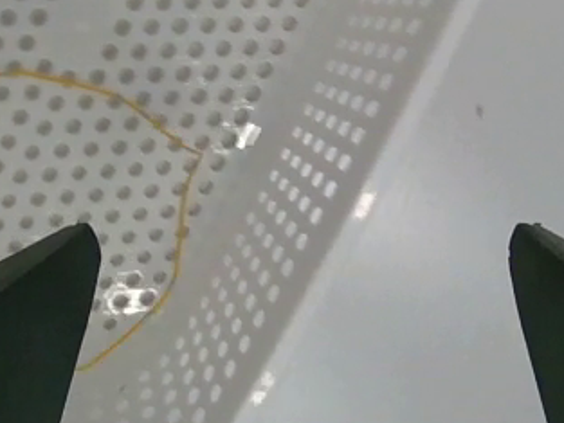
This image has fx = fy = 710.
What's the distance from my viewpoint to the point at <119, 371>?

The depth of the point at <119, 371> is 330 mm.

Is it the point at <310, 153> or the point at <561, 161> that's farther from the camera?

Comparing the point at <561, 161> and the point at <310, 153>, the more distant object is the point at <561, 161>.

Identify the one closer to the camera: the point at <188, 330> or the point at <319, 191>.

Looking at the point at <188, 330> and the point at <319, 191>, the camera sits closer to the point at <319, 191>.

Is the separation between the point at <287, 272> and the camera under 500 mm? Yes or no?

yes

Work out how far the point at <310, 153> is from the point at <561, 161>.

The point at <310, 153> and the point at <561, 161> sit about 155 mm from each other.

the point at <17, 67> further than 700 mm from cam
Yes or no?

no

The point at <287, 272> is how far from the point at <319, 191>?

Measured in 3D, the distance from the point at <319, 191> to the point at <287, 272> is 34 mm.

